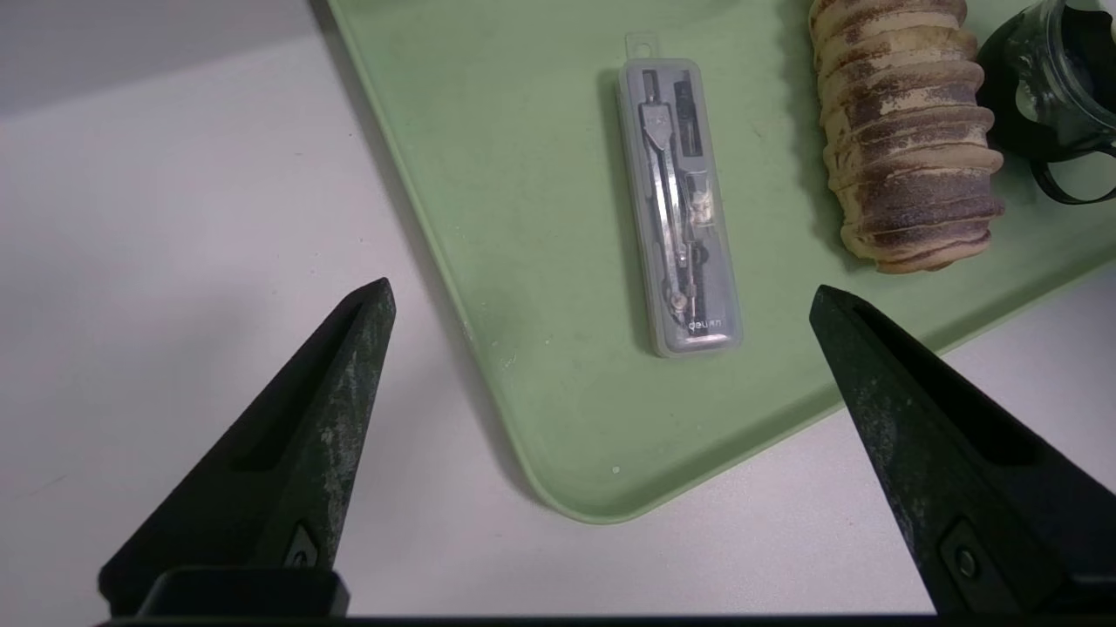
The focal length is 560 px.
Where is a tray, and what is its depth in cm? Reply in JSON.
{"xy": [486, 70], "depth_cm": 23.2}
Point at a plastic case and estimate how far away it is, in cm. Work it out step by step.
Location: (672, 168)
Endpoints: (658, 58), (699, 350)
Apparent size = √((699 - 658)² + (350 - 58)²) = 295 px
Actual size ≈ 12.3 cm
Distance = focal length × actual size / apparent size = 560 × 12.3 / 295 = 23.3 cm
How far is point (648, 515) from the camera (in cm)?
22.3
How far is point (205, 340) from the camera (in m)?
0.200
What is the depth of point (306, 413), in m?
0.084
